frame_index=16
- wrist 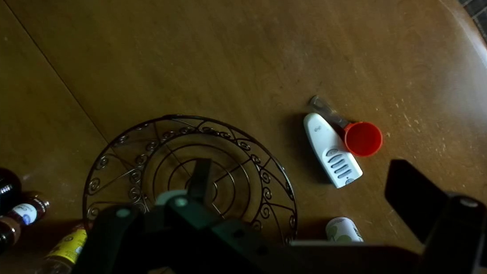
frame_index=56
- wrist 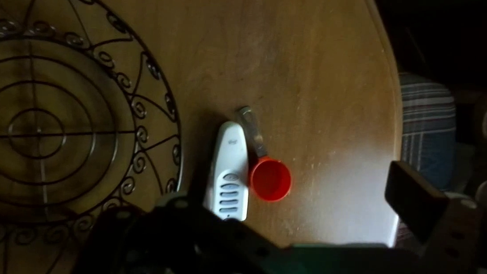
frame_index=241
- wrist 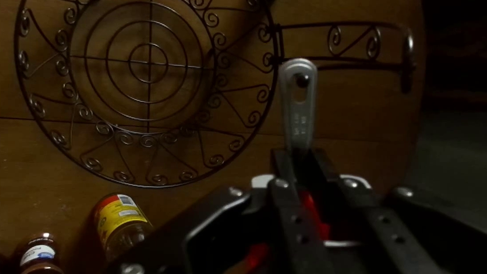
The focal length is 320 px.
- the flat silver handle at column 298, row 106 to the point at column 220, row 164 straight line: 0.31 meters.
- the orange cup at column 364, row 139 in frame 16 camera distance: 0.49 meters.
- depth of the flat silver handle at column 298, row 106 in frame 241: 0.15 meters.
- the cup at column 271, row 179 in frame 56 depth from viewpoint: 0.41 meters.
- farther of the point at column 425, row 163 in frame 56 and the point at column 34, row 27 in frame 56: The point at column 425, row 163 in frame 56.
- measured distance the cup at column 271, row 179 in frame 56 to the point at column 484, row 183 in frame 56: 0.78 meters.
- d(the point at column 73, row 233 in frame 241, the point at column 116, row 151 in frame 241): 0.14 meters.
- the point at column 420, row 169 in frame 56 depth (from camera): 0.90 meters.
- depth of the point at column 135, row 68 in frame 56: 0.37 meters.
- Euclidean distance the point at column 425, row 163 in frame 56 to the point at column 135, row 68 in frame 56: 0.83 meters.
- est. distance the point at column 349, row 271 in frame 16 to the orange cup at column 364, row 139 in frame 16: 0.43 meters.
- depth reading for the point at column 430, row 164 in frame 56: 0.90 meters.
